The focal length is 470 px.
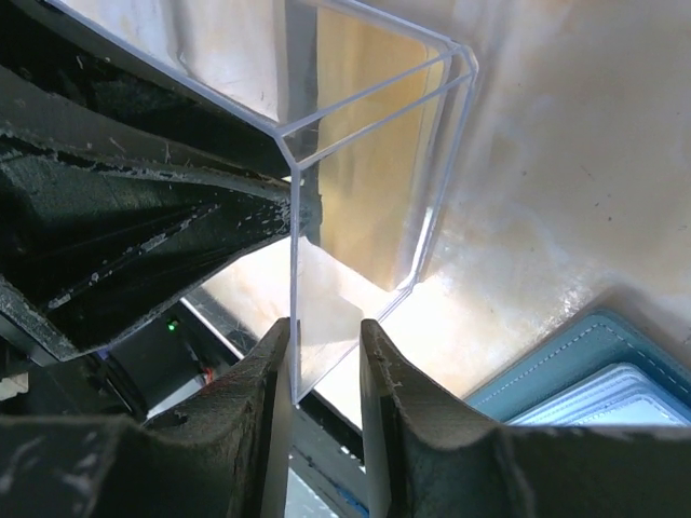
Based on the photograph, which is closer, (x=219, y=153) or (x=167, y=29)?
(x=219, y=153)

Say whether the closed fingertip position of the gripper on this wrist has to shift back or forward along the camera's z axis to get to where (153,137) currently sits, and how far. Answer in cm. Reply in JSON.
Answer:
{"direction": "back", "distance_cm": 4.1}

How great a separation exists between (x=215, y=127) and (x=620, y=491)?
132 mm

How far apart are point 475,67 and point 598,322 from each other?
0.07 meters

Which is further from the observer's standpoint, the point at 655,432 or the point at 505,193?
the point at 505,193

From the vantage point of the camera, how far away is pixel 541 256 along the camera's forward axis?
128 millimetres

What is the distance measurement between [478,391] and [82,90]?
6.26 inches

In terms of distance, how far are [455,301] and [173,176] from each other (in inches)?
3.96

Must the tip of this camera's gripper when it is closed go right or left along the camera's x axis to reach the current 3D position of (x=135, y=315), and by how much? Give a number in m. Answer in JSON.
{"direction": "left", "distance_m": 0.053}

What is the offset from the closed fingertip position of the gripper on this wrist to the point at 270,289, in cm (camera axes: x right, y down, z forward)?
(-3.7, -0.4, 11.3)

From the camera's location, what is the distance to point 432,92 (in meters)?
0.12

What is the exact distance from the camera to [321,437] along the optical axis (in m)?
0.33

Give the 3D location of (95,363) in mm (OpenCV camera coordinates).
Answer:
(-195, 81, 358)

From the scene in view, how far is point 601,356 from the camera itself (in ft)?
0.40

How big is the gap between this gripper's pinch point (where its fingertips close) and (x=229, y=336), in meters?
0.23

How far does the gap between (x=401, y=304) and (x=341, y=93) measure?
8.3 cm

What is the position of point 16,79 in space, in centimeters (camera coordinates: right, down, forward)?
(-6.1, -3.3, 8.5)

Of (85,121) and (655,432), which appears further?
(85,121)

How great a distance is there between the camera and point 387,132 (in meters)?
0.14

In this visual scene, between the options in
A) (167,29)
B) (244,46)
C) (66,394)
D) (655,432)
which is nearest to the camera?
(655,432)

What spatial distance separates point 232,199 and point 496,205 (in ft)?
0.24

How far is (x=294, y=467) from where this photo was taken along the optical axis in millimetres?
390

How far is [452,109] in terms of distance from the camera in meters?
0.12

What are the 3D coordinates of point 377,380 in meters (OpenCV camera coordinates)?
(0.007, 0.025, 0.096)

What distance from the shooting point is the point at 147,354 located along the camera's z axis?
37.0 cm

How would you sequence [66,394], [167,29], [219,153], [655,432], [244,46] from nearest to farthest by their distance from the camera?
[655,432] → [219,153] → [244,46] → [167,29] → [66,394]

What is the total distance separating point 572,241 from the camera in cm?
11.9
